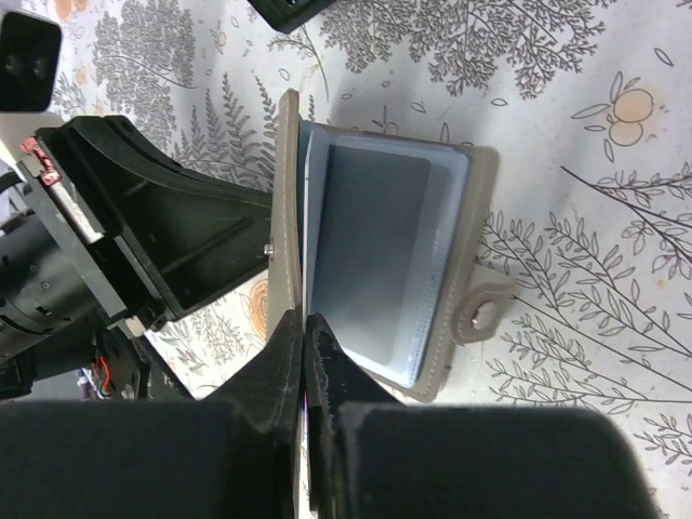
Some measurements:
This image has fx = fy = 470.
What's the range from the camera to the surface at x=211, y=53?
In this image, the depth of the surface at x=211, y=53 is roughly 27.1 cm.
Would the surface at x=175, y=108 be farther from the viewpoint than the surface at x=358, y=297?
yep
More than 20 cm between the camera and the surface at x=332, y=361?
nope
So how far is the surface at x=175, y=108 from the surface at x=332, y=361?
From the surface at x=175, y=108 to the surface at x=332, y=361 it is 26.2 cm.
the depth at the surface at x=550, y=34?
From the look of it, the surface at x=550, y=34 is 15.7 cm from the camera.
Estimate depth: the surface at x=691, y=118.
The z-distance from the camera to the surface at x=691, y=118 is 13.8 cm.
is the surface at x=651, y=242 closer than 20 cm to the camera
yep
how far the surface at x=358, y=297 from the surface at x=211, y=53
The segment joining the surface at x=358, y=297 and the surface at x=211, y=53 has a length of 17.8 cm.
